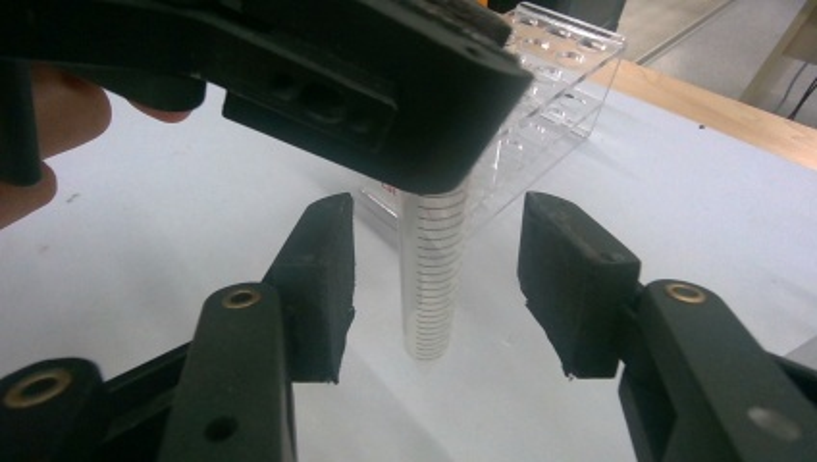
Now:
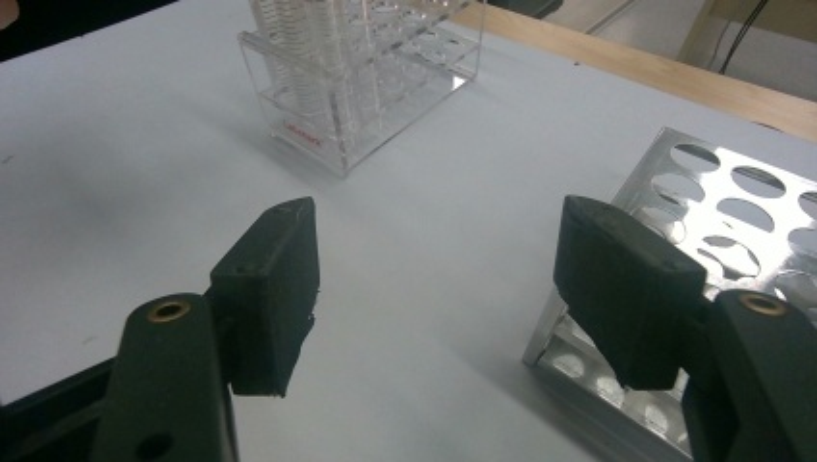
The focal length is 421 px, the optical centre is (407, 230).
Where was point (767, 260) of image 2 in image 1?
out of view
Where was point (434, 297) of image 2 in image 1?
[578, 434]
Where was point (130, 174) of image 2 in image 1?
[206, 228]
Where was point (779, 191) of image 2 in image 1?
out of view
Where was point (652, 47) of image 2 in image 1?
[707, 81]
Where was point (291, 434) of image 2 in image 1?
out of view
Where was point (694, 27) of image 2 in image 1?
[764, 67]
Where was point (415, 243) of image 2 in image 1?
[545, 353]
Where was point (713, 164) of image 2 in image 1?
out of view
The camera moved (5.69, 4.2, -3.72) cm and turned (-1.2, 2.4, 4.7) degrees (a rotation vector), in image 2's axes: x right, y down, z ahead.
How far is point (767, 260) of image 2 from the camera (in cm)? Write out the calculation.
Same point in image 1: out of view, so can't triangulate
Depth by eye ≈ 13.8 cm
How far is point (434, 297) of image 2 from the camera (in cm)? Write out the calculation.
Same point in image 1: (578, 434)
Lens distortion: small
With the camera's turn undone = (578, 434) rotated by (1.2, -2.4, -4.7) degrees = (572, 406)
Disparity in x = 572 − 434 = 138 px
Pixels from centre = 572 − 407 = 165 px
Depth = (focal length × move right − pixels from centre × move ahead) ÷ disparity = (421 × 5.69 − 165 × (-3.72)) ÷ 138 = (2395.49 − (-613.8)) ÷ 138 = 3009.29 ÷ 138 = 21.8 cm
